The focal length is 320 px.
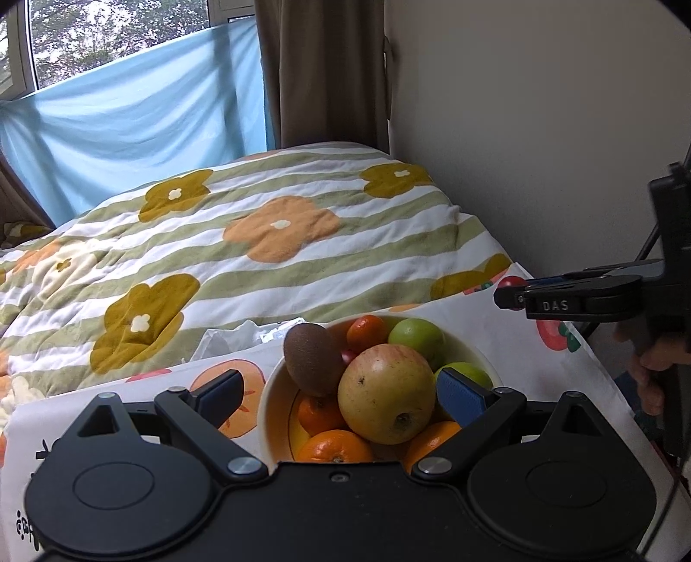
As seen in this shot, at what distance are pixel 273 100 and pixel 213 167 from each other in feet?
1.376

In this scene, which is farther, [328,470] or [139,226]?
[139,226]

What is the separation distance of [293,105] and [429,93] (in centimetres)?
54.4

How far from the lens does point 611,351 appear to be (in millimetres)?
584

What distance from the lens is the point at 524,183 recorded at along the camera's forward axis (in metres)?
0.747

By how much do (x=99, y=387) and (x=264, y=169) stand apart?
897mm

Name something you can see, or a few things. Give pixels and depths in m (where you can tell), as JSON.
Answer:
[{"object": "cream bowl", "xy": [270, 402], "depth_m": 0.244}, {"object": "large yellow-red apple", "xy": [385, 394], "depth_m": 0.200}, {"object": "wall", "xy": [540, 130], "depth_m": 0.618}, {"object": "brown kiwi", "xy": [312, 360], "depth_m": 0.241}, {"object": "cloth-covered table", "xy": [562, 372], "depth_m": 0.271}, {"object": "tomato", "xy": [511, 283]}]

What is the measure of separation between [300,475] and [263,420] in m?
0.185

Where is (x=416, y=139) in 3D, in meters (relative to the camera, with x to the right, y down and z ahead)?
(0.303, -0.636, 1.137)

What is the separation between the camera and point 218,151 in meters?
1.303

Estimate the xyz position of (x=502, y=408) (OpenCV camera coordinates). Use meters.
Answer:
(0.050, 0.033, 0.085)

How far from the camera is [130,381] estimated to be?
29.4 centimetres

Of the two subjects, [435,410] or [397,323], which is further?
[397,323]

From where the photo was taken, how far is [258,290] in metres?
0.636

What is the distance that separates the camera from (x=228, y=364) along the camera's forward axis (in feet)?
1.013

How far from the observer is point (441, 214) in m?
0.750

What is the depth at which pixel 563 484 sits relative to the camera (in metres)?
0.046

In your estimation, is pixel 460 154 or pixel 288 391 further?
pixel 460 154
